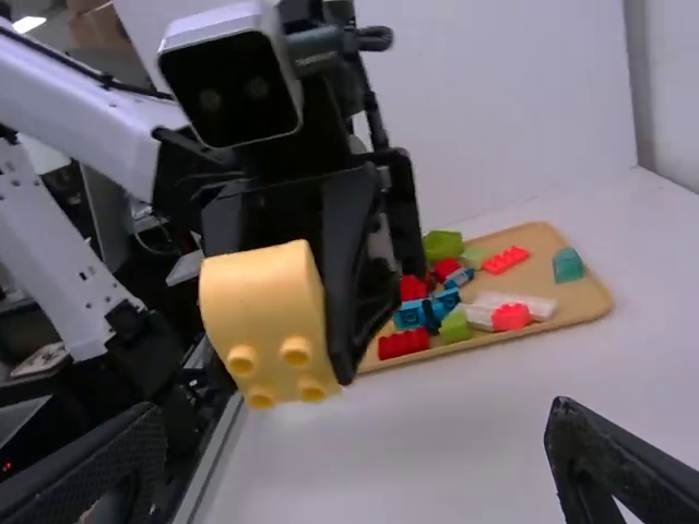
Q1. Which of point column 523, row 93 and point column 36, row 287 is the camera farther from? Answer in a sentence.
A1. The more distant is point column 523, row 93.

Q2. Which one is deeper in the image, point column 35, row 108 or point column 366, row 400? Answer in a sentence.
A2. It's point column 366, row 400.

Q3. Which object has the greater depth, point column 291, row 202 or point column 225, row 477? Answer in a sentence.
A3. Point column 225, row 477, it's more distant.

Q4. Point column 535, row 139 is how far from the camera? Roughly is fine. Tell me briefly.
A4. Somewhere near 766 millimetres.

